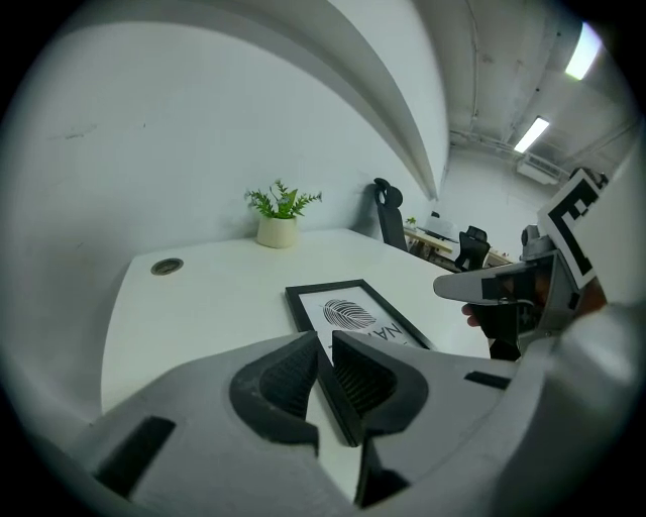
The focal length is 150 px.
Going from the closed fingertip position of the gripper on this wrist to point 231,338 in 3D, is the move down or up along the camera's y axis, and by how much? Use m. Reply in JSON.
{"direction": "down", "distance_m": 0.040}

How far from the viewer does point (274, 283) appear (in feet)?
0.848

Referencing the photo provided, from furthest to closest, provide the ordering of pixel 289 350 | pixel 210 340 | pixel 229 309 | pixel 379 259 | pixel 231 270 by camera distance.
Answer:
pixel 379 259 → pixel 231 270 → pixel 229 309 → pixel 210 340 → pixel 289 350

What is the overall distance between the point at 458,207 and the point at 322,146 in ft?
16.778

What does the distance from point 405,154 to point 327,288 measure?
60.17 inches

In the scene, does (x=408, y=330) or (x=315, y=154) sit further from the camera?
(x=315, y=154)

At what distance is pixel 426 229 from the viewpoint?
2595mm

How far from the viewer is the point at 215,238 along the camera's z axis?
0.370 meters

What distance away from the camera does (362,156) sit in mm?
710

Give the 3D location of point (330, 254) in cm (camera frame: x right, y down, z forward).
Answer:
(2.0, -0.4, 42.9)

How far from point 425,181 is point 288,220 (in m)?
2.746

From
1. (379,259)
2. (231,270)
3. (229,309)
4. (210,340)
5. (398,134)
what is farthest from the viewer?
(398,134)

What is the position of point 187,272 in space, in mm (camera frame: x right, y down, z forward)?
(-252, 29, 225)

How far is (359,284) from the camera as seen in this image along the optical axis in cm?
27.8

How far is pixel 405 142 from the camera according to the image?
1024 mm

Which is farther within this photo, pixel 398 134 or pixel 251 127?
pixel 398 134

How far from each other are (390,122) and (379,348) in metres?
1.240

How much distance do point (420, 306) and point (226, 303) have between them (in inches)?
13.48

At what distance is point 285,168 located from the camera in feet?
1.456

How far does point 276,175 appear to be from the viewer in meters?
0.432

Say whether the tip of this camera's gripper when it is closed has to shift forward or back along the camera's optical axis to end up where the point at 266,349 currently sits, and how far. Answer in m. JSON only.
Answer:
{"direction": "back", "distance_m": 0.033}

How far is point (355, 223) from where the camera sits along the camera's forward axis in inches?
36.50

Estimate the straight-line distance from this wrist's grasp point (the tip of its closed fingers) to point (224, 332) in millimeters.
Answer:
135

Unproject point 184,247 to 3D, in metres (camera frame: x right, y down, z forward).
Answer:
(-0.347, -0.021, 0.301)

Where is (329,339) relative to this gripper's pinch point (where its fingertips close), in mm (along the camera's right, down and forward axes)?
(-1, 42, 52)

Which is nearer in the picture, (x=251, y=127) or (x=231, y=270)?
(x=231, y=270)

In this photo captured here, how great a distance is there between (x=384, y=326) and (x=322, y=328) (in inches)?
3.41
